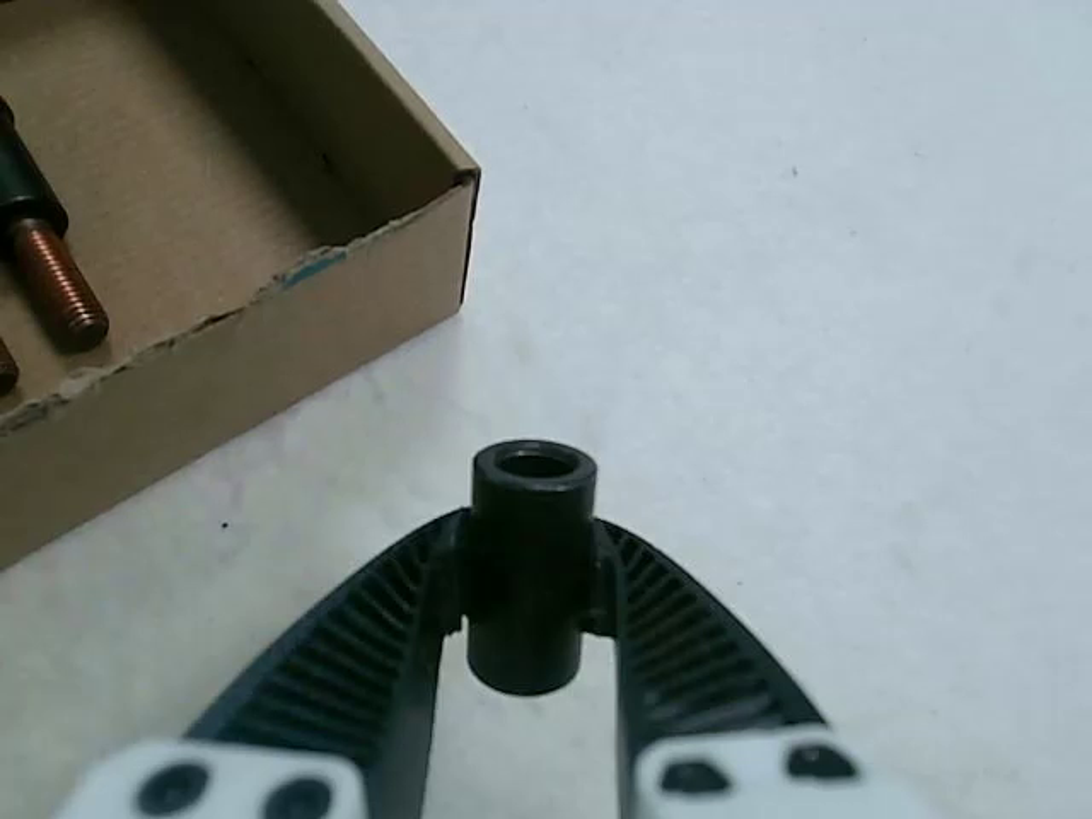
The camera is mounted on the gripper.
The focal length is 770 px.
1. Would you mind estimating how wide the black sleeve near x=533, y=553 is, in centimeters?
2.1 cm.
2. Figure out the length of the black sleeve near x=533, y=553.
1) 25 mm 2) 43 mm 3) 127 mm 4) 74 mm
2
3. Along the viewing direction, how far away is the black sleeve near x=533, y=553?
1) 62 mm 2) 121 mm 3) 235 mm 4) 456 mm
2
